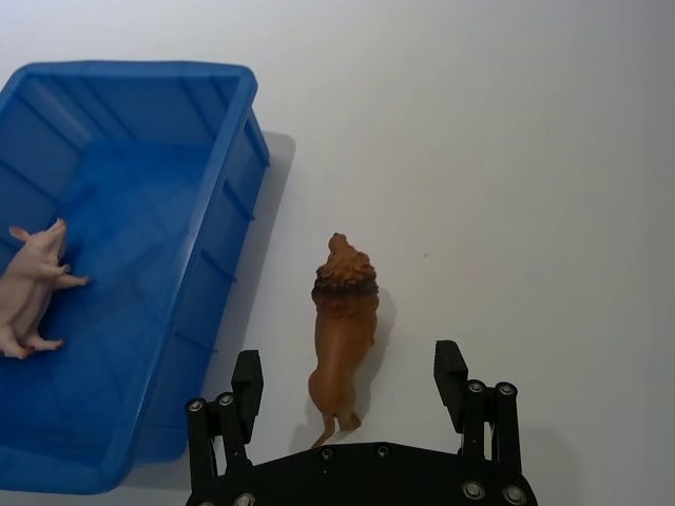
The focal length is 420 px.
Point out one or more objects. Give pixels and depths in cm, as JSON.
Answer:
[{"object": "brown lion doll", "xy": [343, 316], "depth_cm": 20.2}, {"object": "box", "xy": [227, 221], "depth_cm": 26.1}]

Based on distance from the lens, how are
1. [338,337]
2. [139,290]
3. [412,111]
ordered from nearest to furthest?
[338,337] → [139,290] → [412,111]

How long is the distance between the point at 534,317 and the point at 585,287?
1.47 inches

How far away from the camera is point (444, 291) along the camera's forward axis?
0.843 ft

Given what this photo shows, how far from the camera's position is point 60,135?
0.32 metres

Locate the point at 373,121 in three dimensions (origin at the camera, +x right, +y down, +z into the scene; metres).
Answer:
(0.030, -0.102, 0.321)

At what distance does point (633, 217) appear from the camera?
261 mm

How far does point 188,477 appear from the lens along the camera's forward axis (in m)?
0.23

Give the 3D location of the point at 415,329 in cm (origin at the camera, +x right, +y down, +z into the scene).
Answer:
(4.8, 4.6, 24.9)

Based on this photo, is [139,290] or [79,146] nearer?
[139,290]

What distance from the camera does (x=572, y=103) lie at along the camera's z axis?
30.4 cm

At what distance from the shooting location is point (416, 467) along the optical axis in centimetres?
10.5

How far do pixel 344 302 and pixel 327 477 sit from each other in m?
0.10

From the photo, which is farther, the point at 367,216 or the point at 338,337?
the point at 367,216

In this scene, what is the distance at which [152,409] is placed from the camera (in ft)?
0.64

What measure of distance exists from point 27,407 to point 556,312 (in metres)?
0.33

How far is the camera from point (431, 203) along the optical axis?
0.933ft

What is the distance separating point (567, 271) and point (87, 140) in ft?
1.22
